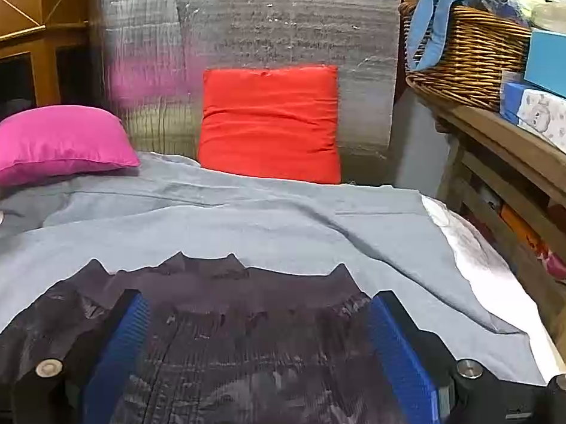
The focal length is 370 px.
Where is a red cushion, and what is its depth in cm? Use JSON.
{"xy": [266, 121], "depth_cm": 102.5}
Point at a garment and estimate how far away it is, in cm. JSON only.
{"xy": [256, 384], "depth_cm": 31.9}
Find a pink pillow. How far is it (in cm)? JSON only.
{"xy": [40, 143], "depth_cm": 68.4}
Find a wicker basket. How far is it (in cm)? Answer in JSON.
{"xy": [486, 46], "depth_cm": 61.0}
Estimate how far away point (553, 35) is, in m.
0.452
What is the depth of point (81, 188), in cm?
76.6
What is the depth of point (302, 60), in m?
1.083
